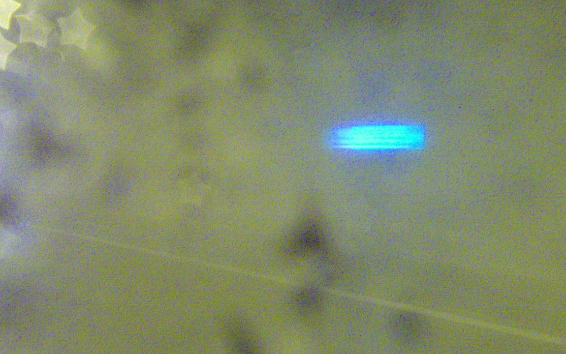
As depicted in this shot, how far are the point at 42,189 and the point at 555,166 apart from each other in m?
9.77

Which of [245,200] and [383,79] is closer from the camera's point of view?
[383,79]

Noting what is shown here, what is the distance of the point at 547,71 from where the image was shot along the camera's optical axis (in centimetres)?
545

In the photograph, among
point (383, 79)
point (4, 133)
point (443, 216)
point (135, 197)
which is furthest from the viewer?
point (4, 133)

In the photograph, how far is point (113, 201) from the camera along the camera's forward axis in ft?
30.8

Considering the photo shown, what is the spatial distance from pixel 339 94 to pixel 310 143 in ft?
2.49

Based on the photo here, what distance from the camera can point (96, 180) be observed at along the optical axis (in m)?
9.80

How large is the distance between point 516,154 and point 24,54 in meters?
10.5

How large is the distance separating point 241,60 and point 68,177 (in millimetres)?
5283

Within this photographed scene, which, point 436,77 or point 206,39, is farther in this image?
point 206,39

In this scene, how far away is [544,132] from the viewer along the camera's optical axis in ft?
18.1

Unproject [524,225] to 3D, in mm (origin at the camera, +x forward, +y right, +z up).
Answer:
(5543, 2421, -454)

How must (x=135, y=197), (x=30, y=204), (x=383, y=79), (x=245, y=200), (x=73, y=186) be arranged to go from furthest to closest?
(x=30, y=204) > (x=73, y=186) > (x=135, y=197) > (x=245, y=200) > (x=383, y=79)

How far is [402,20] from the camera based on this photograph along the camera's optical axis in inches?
246

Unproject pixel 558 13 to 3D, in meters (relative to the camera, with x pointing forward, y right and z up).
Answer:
(5.34, 2.75, 1.61)

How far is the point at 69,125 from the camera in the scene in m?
10.7

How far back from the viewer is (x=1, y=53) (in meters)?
11.8

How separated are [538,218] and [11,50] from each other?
1141 cm

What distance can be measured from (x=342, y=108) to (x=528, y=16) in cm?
232

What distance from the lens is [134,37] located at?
8.96 metres

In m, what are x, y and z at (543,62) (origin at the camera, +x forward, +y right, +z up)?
(5.46, 2.65, 1.15)

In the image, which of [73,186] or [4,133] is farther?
[4,133]

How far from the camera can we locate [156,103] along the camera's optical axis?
8873mm
